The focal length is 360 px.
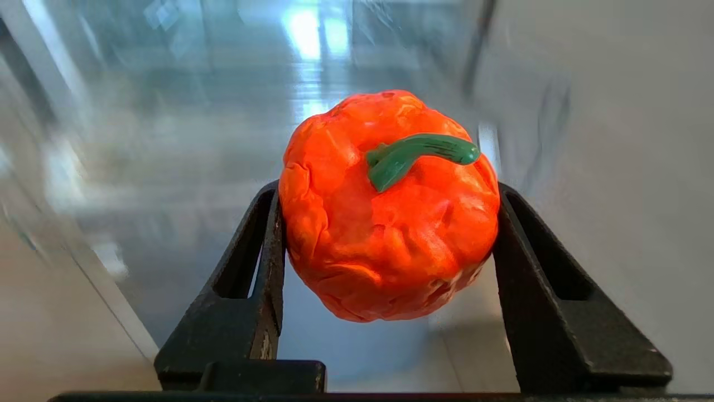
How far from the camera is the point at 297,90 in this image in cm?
53.9

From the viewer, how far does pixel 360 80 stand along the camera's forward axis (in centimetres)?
56.8

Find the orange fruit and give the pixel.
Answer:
[385, 223]

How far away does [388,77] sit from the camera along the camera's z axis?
57.4 cm

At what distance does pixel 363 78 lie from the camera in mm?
570

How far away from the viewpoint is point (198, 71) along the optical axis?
500 mm
